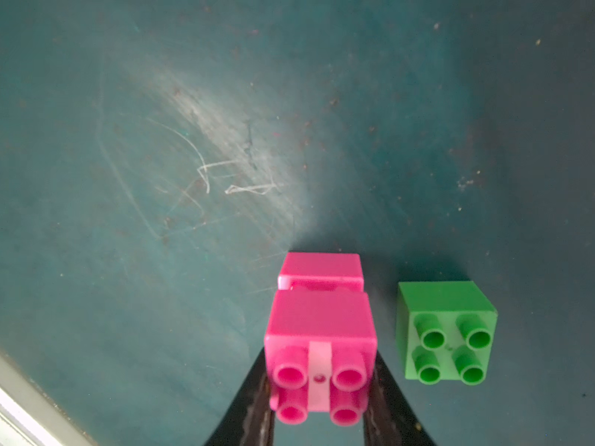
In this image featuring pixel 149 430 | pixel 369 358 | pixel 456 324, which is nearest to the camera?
pixel 369 358

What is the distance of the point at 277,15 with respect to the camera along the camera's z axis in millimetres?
86

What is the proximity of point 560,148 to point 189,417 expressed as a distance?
0.22m

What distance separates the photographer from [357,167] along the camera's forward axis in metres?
0.10

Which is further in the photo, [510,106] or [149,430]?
[149,430]

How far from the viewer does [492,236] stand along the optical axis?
0.335ft

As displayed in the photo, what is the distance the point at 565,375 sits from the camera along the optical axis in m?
0.12

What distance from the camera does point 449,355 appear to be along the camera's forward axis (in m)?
0.10

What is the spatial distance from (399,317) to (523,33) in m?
0.11

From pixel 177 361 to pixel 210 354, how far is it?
0.02 m

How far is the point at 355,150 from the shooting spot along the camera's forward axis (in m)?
0.10

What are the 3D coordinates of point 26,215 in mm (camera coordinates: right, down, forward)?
(-124, -3, 120)

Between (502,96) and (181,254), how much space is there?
143 millimetres

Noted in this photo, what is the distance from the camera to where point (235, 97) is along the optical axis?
3.77 inches

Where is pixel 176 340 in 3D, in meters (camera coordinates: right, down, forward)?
(-0.064, 0.058, 0.136)

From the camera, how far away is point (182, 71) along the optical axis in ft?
0.31

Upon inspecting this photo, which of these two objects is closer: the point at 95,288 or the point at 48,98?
the point at 48,98
